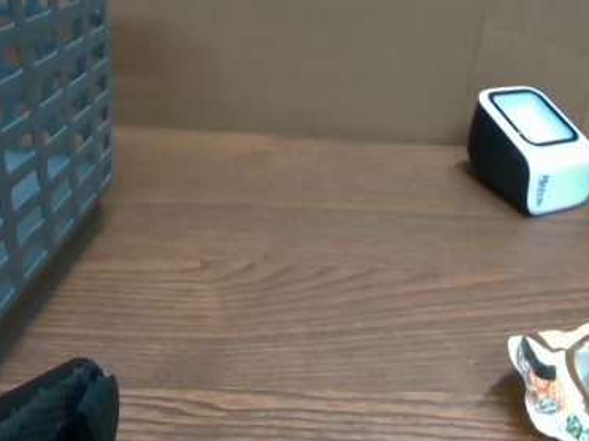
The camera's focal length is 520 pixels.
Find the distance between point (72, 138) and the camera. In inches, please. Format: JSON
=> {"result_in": 13.5}
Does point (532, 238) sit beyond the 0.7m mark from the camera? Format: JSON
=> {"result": false}
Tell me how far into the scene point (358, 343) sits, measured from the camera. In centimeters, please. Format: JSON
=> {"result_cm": 33.8}
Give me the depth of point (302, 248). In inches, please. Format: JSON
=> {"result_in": 16.9}
